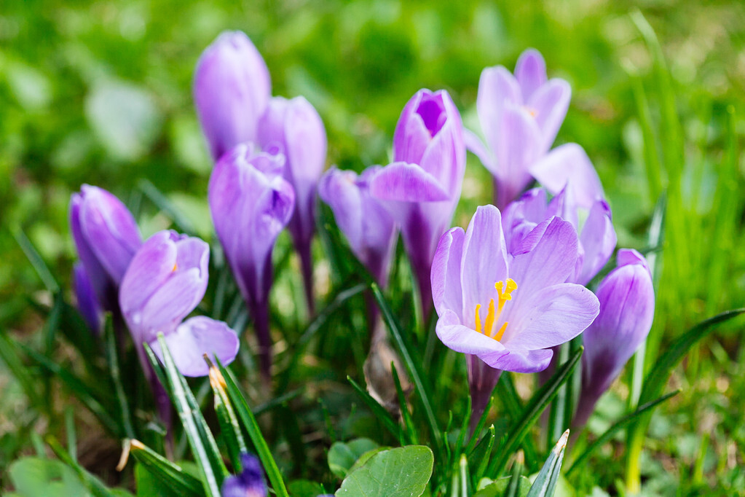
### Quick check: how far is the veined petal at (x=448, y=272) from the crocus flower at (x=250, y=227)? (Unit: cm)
I get 7.5 cm.

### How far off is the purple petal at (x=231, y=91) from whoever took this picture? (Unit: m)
Approximately 0.365 m.

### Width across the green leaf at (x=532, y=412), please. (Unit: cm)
Just about 0.5 cm.

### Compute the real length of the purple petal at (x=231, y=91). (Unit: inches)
around 1.9 in

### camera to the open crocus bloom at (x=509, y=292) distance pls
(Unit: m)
0.293 m from the camera.

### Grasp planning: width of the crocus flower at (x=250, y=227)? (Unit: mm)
It's about 25 mm across.

